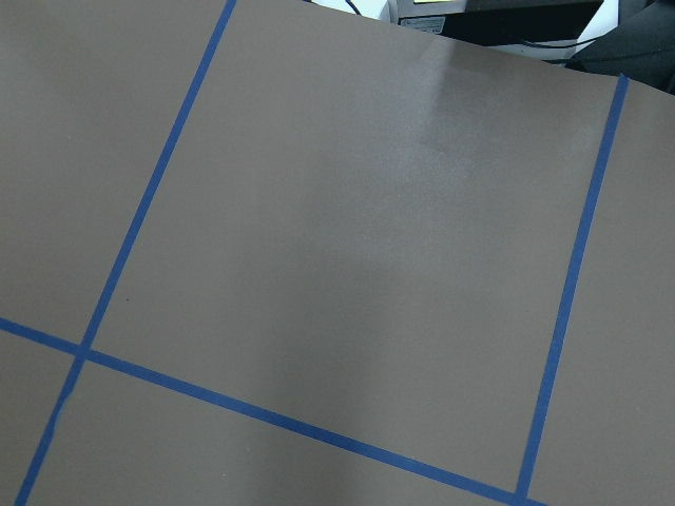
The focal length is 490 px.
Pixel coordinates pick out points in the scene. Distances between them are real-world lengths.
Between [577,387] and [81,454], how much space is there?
0.438 metres

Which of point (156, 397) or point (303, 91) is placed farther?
point (303, 91)

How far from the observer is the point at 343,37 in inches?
19.48

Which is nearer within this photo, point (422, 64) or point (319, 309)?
point (319, 309)

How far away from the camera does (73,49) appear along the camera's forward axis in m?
0.500

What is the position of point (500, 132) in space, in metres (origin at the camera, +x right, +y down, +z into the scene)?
(0.158, -0.115, 0.472)

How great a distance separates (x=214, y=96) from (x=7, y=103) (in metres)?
0.211

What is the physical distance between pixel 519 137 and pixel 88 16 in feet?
1.505

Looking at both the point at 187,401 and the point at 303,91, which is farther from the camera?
the point at 303,91

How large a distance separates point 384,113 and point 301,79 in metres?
0.091

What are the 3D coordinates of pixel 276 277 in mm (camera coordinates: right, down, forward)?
(-56, 25, 450)

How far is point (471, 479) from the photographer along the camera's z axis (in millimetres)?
413

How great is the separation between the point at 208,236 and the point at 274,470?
0.714 ft

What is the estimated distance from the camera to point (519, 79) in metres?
0.481

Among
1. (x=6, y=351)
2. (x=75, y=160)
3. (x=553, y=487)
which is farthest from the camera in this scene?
(x=75, y=160)

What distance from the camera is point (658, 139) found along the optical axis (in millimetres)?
467

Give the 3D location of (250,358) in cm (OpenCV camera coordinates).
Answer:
(-7.8, 9.7, 43.6)

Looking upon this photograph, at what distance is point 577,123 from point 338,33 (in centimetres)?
25.3

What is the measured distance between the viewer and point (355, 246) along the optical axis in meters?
0.454

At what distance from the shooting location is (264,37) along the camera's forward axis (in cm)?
49.7

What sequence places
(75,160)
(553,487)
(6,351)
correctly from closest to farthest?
(553,487) → (6,351) → (75,160)

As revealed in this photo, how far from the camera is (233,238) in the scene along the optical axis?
0.458 metres

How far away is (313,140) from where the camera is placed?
1.557ft
